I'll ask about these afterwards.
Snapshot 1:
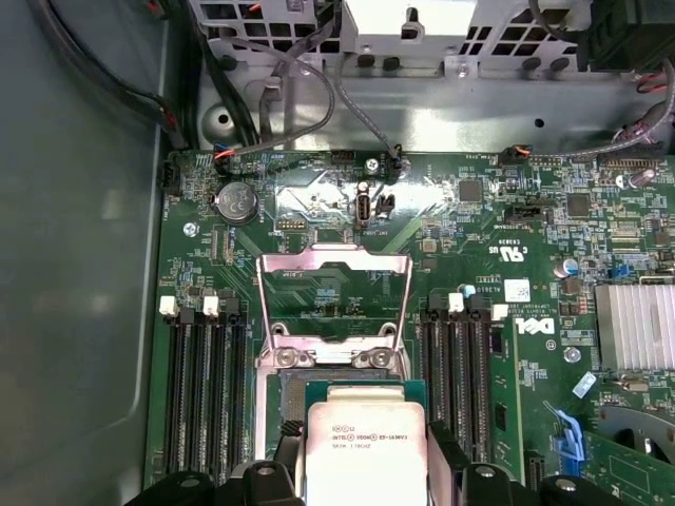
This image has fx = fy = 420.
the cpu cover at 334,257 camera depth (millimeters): 165
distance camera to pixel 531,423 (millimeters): 205
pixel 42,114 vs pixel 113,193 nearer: pixel 42,114
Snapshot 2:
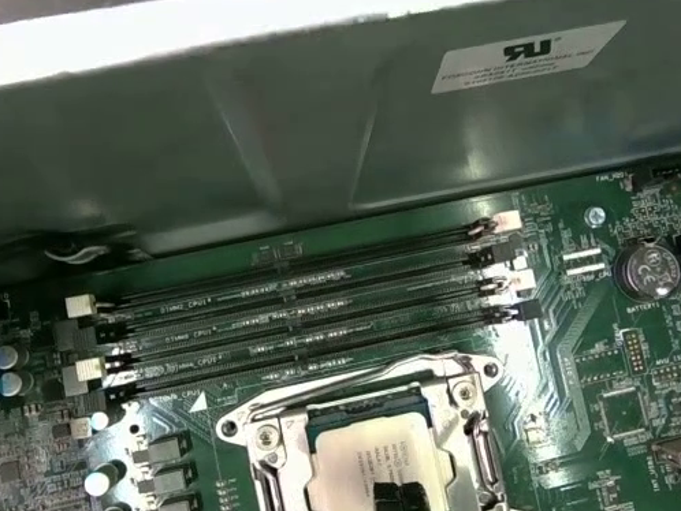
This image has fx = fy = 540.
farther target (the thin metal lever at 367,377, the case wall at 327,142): thin metal lever
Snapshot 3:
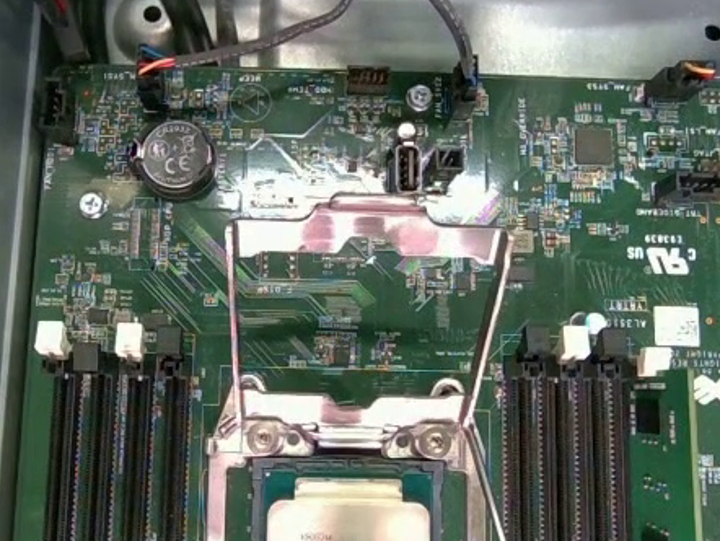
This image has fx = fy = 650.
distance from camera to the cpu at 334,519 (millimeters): 165
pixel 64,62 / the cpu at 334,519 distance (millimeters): 155
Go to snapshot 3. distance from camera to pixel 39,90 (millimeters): 183
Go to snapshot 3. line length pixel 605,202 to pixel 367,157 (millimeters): 71
